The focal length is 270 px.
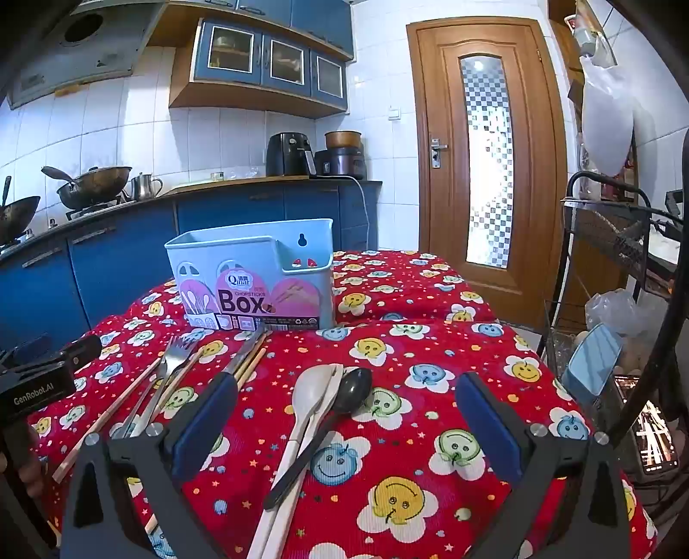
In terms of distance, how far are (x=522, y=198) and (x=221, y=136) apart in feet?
5.503

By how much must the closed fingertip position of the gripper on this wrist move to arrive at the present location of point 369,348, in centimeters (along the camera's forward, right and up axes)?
(10.9, 2.1, -0.9)

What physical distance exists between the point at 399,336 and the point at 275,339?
123mm

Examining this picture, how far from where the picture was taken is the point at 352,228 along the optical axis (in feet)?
4.840

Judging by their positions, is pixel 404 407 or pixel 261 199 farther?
pixel 261 199

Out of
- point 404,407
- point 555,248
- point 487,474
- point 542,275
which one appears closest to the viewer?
point 487,474

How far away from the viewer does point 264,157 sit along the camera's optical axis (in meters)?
1.416

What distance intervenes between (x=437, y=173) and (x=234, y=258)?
144.6 centimetres

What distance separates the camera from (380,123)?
1410mm

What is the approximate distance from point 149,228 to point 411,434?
0.852 metres

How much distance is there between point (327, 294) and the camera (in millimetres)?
273

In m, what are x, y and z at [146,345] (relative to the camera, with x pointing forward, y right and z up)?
(0.249, -0.240, -0.056)

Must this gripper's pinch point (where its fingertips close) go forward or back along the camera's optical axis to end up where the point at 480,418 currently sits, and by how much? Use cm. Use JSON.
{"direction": "back", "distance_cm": 4.9}

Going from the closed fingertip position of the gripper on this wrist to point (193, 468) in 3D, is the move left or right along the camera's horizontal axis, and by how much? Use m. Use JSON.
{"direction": "left", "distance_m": 0.048}

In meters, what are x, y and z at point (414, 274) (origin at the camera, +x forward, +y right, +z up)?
(0.433, 0.117, 0.041)

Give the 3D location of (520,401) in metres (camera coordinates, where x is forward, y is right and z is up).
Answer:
(0.151, 0.128, -0.075)

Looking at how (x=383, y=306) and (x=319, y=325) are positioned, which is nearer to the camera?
(x=319, y=325)

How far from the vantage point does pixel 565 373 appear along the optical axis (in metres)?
0.233

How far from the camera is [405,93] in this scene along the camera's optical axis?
4.047 ft

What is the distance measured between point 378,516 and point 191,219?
2.972 ft

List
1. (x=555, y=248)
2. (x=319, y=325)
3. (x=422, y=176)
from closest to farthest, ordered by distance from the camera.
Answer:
(x=319, y=325) → (x=555, y=248) → (x=422, y=176)

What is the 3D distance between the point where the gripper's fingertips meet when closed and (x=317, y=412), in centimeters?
5.5

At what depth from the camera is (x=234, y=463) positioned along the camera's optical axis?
125 millimetres

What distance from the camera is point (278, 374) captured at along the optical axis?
20.8cm

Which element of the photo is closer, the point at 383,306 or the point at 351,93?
the point at 383,306

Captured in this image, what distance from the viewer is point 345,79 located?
4.461 ft

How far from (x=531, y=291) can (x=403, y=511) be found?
1.536 m
